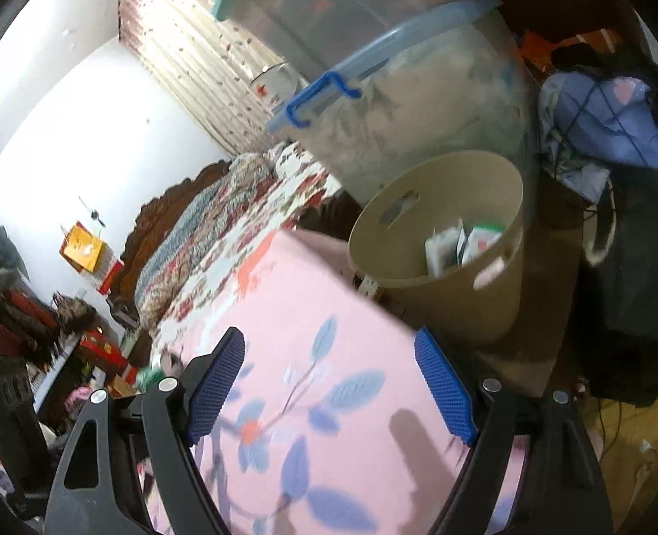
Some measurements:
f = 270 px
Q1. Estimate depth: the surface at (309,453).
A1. 15.1 centimetres

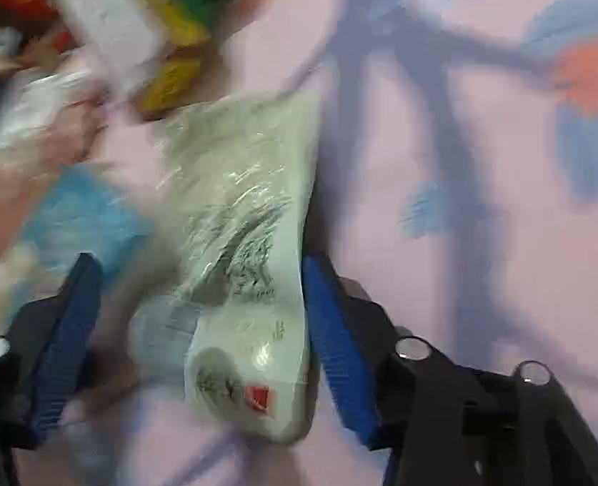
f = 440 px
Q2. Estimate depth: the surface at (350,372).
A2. 9.1 centimetres

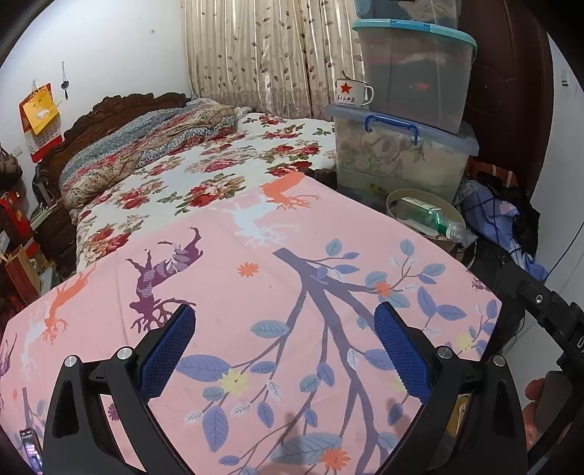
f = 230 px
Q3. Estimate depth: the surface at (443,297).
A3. 27.2 centimetres

